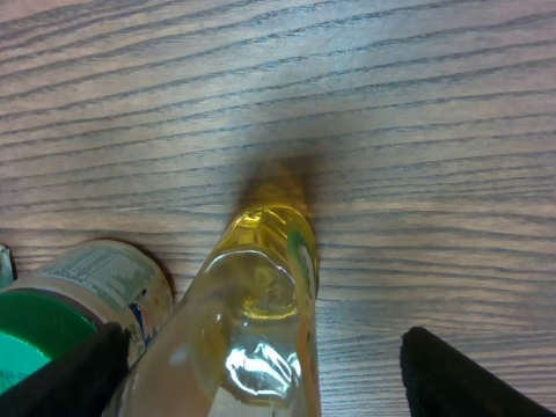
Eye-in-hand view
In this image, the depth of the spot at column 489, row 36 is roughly 0.16 metres.
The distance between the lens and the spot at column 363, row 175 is 0.18 metres.
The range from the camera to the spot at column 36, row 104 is 0.18 metres.
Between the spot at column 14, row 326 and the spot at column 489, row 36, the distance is 0.21 metres.
